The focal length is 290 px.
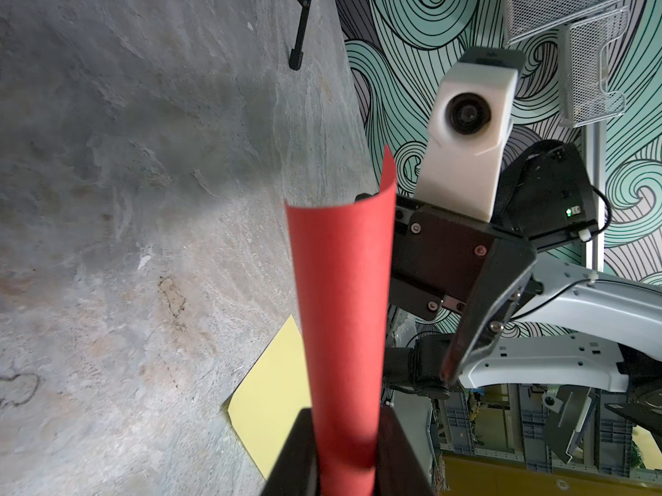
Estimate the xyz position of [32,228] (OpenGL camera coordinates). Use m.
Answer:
(-0.156, 0.010, -0.161)

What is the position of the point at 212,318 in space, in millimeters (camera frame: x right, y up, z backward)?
(-98, -56, -248)

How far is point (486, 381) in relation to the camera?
419mm

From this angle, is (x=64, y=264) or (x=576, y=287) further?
(x=576, y=287)

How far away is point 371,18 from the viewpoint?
614 millimetres

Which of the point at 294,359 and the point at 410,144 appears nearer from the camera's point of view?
the point at 294,359

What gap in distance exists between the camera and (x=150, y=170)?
219 millimetres

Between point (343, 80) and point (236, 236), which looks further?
point (343, 80)

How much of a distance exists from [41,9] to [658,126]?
2.714 ft

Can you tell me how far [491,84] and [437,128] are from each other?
3.3cm

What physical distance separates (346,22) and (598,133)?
1.754 feet

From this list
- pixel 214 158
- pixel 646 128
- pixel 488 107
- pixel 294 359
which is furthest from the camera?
pixel 646 128

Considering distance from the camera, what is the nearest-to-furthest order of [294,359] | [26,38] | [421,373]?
1. [26,38]
2. [294,359]
3. [421,373]

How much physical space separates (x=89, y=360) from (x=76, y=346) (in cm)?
1.0

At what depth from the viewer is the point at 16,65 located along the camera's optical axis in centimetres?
16.6

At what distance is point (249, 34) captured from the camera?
0.337 metres

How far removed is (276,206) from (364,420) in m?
0.292

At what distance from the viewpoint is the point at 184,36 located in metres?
0.261

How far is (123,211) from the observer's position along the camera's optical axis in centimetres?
20.0

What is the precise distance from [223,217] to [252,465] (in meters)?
0.212

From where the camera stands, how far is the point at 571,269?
0.303m

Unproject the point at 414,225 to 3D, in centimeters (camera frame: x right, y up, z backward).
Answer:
(5.6, 1.4, -19.3)

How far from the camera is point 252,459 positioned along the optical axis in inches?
10.33
